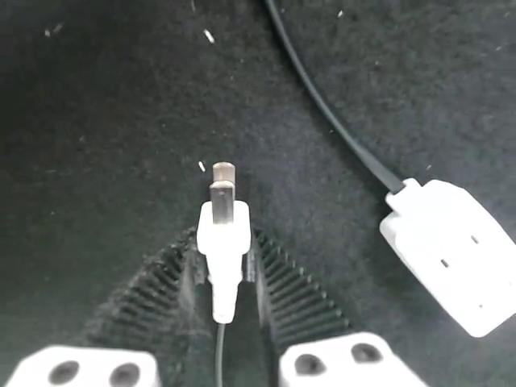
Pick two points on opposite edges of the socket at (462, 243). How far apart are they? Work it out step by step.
Actual span: about 3.0 cm
Edge pixels: (420, 281), (493, 217)
Span in the image = sqrt((493 - 420)^2 + (281 - 217)^2) = 97 px
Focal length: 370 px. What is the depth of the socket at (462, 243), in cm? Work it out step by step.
Depth = focal length * actual span / span in the image = 370 * 3.0 / 97 = 11.4 cm
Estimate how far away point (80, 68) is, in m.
0.111
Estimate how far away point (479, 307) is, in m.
0.121
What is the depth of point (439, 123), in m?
0.124
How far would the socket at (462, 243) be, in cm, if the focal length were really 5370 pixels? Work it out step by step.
Depth = focal length * actual span / span in the image = 5370 * 3.0 / 97 = 166.1 cm
